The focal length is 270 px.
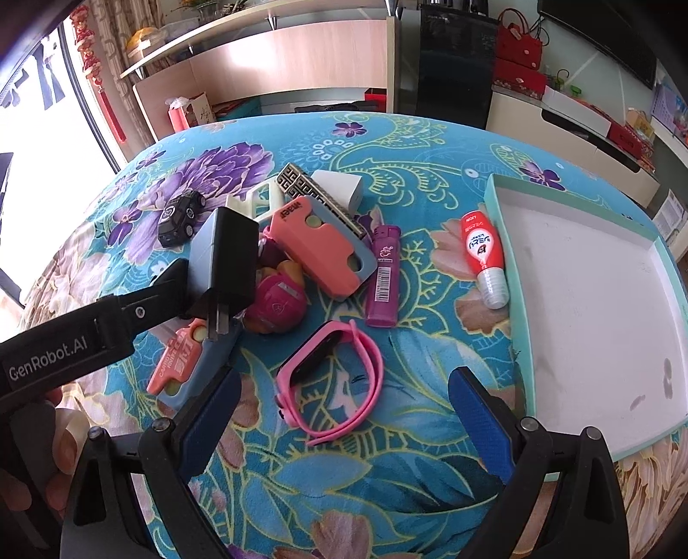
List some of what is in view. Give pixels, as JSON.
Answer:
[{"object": "pink band", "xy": [333, 379]}]

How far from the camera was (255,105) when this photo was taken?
1.295 m

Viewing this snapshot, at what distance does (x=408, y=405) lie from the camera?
0.128 meters

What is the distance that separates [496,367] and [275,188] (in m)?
0.199

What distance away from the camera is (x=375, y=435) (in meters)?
0.121

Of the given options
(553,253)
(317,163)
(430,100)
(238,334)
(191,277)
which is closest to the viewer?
(191,277)

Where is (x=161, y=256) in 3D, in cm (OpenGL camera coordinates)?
(-17.0, 3.6, -20.3)

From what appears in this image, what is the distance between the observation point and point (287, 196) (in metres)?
0.186

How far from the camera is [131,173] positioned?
0.320m

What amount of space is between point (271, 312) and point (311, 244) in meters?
0.048

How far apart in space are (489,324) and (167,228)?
0.269 meters

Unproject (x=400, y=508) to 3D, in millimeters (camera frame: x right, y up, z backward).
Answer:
(29, -107, -98)

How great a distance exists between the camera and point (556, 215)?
0.629 ft

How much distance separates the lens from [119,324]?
0.086 metres

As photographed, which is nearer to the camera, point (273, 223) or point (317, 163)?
point (273, 223)

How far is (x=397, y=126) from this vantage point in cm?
28.0

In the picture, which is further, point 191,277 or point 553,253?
point 553,253

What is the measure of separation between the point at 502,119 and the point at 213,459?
1402mm
